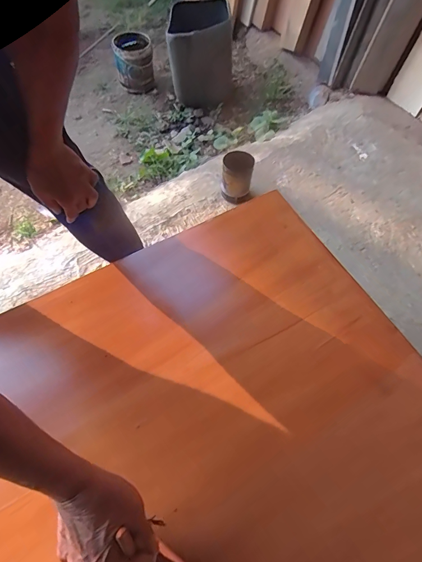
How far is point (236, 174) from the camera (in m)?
1.067
